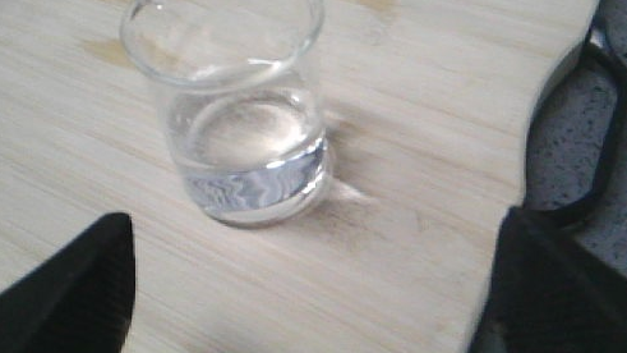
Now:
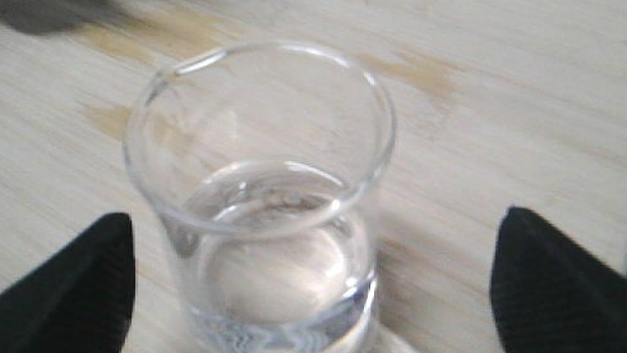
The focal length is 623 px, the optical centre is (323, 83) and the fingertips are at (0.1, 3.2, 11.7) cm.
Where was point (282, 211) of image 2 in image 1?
[251, 102]
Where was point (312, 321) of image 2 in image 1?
[277, 171]
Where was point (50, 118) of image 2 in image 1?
[53, 52]
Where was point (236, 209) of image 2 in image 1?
[215, 104]
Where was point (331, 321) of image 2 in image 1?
[293, 172]
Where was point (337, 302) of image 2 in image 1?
[294, 155]
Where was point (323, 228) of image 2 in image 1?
[284, 110]
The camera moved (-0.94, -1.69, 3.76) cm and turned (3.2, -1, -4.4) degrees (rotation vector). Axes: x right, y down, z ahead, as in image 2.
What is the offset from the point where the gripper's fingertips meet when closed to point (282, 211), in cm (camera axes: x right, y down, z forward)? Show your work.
In image 1: (251, 102)
Lens distortion: small
Without the rotation = (251, 102) rotated by (-3.2, 1, 4.4) degrees = (259, 132)
Shift in y = 132 - 211 = -79 px
Pixels from centre = 132 - 83 = 49 px
Depth = (focal length * move down - pixels from centre * move ahead) / shift = (623 * (-1.69) - 49 * 3.76) / (-79) = (-1052.87 - 184.24) / (-79) = -1237.11 / (-79) = 15.7 cm
Right of the camera = (x - centre x) * depth / focal length = (282 - 323) * 15.7 / 623 = -1.0 cm
Down from the camera = (y - centre y) * depth / focal length = (211 - 83) * 15.7 / 623 = 3.2 cm
Offset = (right, down, depth) - fingertips = (-1.0, 3.2, 15.7) - (0.1, 3.2, 11.7) = (-1.1, 0.0, 4.0) cm
Between the fingers? no
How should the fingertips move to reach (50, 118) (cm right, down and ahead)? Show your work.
In image 1: (53, 52)
Lens distortion: small
Without the rotation = (53, 52) rotated by (-3.2, 1, 4.4) degrees = (68, 67)
Shift in y = 67 - 118 = -51 px
Pixels from centre = 67 - 83 = -16 px
Depth = (focal length * move down - pixels from centre * move ahead) / shift = (623 * (-1.69) - (-16) * 3.76) / (-51) = (-1052.87 - (-60.16)) / (-51) = -992.71 / (-51) = 19.5 cm
Right of the camera = (x - centre x) * depth / focal length = (50 - 323) * 19.5 / 623 = -8.5 cm
Down from the camera = (y - centre y) * depth / focal length = (118 - 83) * 19.5 / 623 = 1.1 cm
Offset = (right, down, depth) - fingertips = (-8.5, 1.1, 19.5) - (0.1, 3.2, 11.7) = (-8.6, -2.1, 7.8) cm
Between the fingers? no
